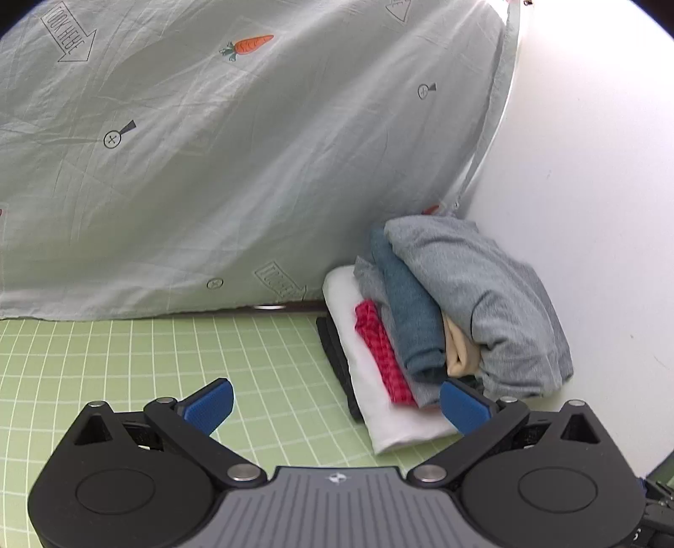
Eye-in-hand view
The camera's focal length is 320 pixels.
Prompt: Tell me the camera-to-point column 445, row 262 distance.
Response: 15.7 inches or so.

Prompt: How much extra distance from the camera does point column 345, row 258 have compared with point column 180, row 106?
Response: Point column 345, row 258 is 9.1 inches farther back.

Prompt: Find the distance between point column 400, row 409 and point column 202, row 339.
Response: It's about 13.7 inches.

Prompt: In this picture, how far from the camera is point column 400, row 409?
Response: It's 16.1 inches away.

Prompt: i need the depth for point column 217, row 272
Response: It's 18.2 inches away.

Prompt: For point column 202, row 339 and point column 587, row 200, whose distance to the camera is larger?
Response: Looks like point column 202, row 339.

